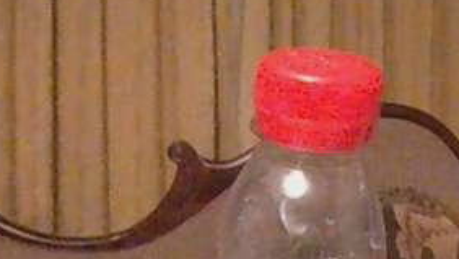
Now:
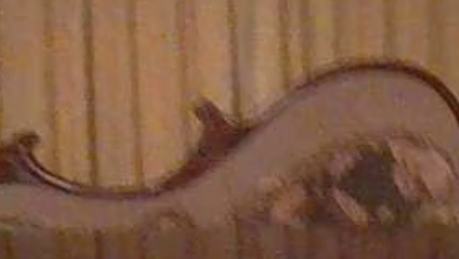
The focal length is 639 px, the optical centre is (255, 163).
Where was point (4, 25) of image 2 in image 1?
out of view
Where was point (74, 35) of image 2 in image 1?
[38, 56]
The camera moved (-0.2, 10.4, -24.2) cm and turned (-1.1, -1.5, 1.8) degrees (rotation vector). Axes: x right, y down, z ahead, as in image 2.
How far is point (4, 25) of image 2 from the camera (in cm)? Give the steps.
Same point in image 1: out of view, so can't triangulate
Depth by eye ~ 244.4 cm
